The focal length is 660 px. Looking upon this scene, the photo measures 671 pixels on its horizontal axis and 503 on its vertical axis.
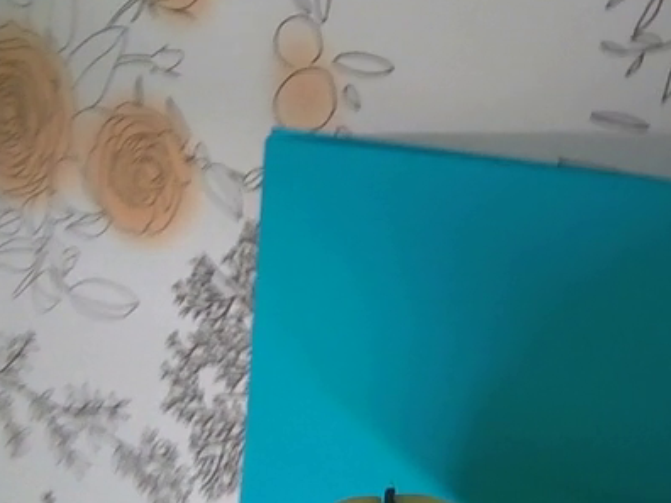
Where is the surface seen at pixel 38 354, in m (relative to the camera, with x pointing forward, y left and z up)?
(0.162, 0.071, -0.025)

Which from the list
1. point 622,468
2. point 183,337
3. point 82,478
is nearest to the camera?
point 622,468

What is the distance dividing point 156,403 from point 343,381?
5.1 cm

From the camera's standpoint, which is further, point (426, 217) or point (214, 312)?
point (214, 312)

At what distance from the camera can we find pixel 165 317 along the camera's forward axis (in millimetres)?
139

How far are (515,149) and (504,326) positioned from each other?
1.04 inches

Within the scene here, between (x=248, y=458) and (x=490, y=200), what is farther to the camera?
(x=248, y=458)

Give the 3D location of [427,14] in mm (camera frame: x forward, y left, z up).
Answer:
(104, -15, 37)

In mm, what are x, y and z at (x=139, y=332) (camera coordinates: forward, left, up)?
(144, 42, -17)

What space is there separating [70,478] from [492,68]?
135 mm

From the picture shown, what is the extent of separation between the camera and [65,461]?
0.531 feet

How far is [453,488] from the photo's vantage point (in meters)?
0.104

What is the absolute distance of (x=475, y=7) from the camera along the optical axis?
10.0 cm

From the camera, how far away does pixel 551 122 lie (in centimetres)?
9.5

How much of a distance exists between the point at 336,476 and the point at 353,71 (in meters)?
0.070

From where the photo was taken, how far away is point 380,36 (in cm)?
10.8

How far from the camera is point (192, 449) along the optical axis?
139 mm

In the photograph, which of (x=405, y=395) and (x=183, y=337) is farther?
(x=183, y=337)

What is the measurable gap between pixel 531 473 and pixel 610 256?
0.034 meters

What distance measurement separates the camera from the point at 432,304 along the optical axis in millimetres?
103

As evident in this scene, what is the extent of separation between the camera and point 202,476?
5.46 inches

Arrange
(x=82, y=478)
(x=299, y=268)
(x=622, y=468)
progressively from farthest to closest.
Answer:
(x=82, y=478)
(x=299, y=268)
(x=622, y=468)

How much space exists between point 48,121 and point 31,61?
14mm
